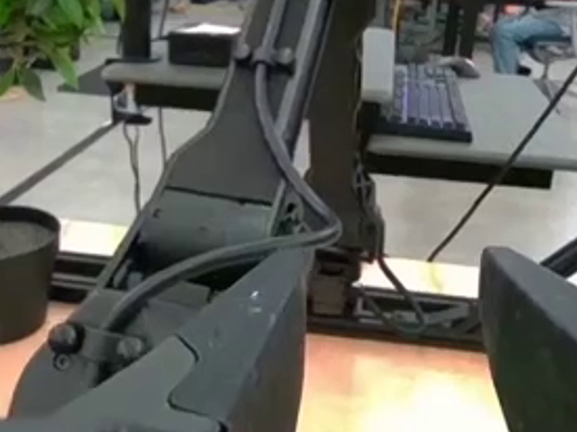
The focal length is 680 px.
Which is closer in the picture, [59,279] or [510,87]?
[59,279]

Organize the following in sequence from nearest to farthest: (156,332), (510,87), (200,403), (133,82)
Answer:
(200,403)
(156,332)
(133,82)
(510,87)

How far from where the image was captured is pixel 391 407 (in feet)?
1.99

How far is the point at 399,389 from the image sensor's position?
2.072 feet

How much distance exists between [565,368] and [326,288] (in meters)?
0.62

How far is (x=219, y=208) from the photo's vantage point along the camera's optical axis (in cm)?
31.9

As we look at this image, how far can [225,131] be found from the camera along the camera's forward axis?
341 millimetres

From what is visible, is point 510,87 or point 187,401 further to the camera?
point 510,87

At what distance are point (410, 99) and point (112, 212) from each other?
1.97 m

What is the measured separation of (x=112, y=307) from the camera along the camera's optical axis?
272 mm

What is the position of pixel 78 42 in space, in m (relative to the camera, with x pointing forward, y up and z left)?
(0.550, 0.139, 0.168)

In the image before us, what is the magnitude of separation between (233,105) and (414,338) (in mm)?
418

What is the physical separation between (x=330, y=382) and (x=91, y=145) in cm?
323.0

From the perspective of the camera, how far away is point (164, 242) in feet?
1.02

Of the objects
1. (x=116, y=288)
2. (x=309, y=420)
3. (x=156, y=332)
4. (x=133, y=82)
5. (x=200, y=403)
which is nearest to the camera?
(x=200, y=403)

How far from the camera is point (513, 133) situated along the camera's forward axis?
1130 mm

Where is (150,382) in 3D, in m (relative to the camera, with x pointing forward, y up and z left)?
(0.067, -0.016, 0.013)

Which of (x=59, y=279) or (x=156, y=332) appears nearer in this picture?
(x=156, y=332)

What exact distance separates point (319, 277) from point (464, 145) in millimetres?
477

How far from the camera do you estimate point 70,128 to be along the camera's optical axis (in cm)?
383.6

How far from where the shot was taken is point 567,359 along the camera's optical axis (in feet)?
0.25

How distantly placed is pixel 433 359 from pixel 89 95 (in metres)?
4.11

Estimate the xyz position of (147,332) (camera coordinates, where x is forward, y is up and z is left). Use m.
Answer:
(0.267, -0.044, 0.053)
